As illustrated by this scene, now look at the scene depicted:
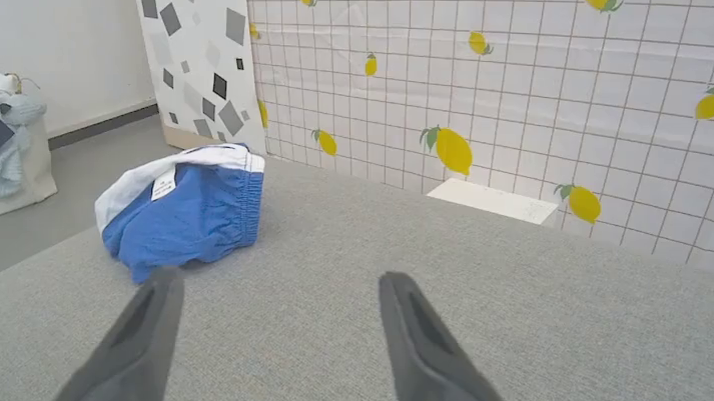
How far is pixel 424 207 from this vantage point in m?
0.516

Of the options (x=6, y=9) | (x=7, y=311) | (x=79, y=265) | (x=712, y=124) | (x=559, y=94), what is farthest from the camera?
(x=6, y=9)

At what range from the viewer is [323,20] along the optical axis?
1.127 metres

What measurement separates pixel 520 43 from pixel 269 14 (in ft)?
1.943

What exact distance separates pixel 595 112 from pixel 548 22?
0.165m

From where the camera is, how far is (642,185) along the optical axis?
89.5 centimetres

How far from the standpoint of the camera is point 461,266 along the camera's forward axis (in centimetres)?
41.8

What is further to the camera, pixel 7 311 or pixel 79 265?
pixel 79 265

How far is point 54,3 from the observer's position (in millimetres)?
1640

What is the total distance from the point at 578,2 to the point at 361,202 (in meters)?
0.552

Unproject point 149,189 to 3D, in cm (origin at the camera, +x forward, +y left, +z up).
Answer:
(42.9, 18.8, 1.1)

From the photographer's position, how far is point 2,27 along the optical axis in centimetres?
151.6

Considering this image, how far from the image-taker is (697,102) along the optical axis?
811 mm

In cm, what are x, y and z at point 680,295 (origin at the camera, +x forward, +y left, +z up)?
(39.5, -23.0, -7.0)

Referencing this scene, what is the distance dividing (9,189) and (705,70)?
155.0cm

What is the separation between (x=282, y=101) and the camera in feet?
4.259

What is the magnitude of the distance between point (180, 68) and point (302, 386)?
55.55 inches

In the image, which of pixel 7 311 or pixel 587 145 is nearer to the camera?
pixel 7 311

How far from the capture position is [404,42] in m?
1.039

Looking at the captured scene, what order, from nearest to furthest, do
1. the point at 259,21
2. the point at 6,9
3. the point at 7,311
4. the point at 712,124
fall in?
the point at 7,311, the point at 712,124, the point at 259,21, the point at 6,9

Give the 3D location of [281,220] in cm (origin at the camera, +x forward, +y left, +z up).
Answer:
(49.3, 7.5, -2.0)

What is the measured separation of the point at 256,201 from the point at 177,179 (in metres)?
0.072

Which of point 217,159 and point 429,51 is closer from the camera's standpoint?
point 217,159
